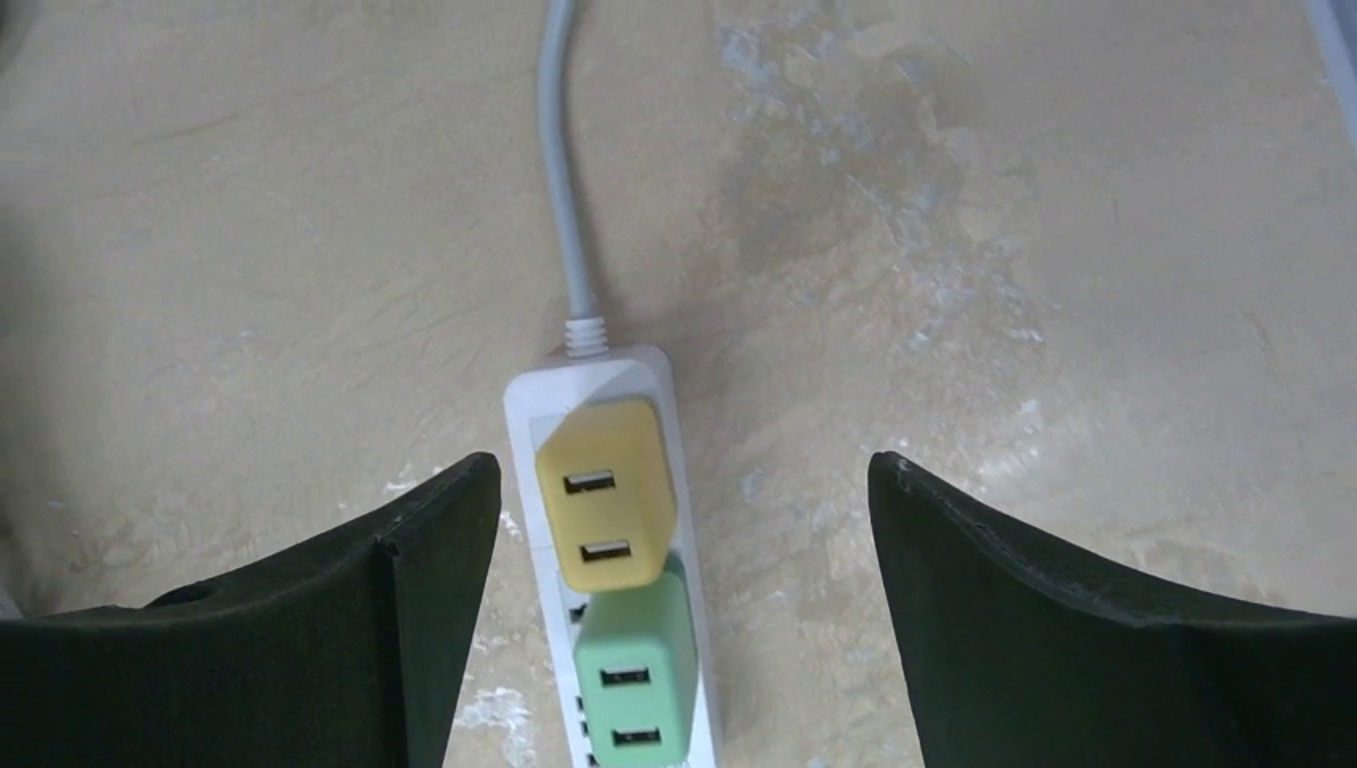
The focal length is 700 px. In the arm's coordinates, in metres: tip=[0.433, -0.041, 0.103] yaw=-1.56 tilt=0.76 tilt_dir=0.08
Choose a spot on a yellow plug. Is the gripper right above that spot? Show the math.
Yellow plug: at (605, 480)
Spot straight below the gripper: (703, 403)
Gap right in the picture: about -0.020 m
Gap up in the picture: about -0.009 m
Picture right, in the arm's axes = (cos(yaw), sin(yaw)) = (cos(-1.56), sin(-1.56)) = (0.011, -1.000)
Picture up, in the arm's axes = (-sin(yaw), cos(yaw)) = (1.000, 0.011)
Move = gap right * picture right + gap up * picture up = -0.020 * (0.011, -1.000) + (-0.009) * (1.000, 0.011) = (-0.009, 0.020) m
Target = tip + move = (0.433, -0.041) + (-0.009, 0.020) = (0.424, -0.021) m
Distance to move = sqrt((-0.009)^2 + 0.020^2) = 0.022 m
Lined up (within 0.02 m)? 0.022 >= 0.02, so no
